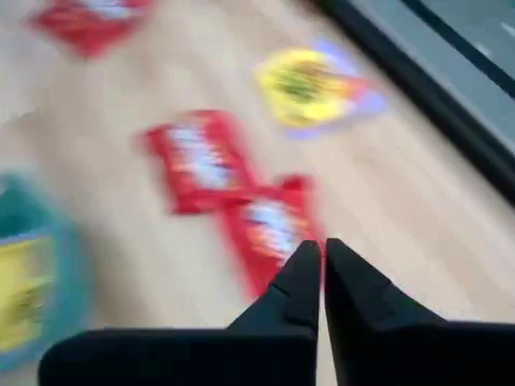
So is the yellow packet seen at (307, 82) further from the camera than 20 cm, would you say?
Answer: Yes.
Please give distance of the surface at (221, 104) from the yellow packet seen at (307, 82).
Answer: 7 cm.
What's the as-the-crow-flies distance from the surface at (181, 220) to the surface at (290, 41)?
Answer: 18 cm.
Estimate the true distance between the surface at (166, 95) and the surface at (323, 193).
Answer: 15 cm.
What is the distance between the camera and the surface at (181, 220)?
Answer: 25 cm.
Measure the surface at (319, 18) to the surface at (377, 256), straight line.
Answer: 22 cm.
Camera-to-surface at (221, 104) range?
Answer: 28 cm.
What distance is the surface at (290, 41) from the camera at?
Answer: 30 cm.
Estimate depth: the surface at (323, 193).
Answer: 25 cm.
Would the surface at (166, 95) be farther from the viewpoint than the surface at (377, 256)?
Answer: Yes.
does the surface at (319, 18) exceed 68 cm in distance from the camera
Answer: No.
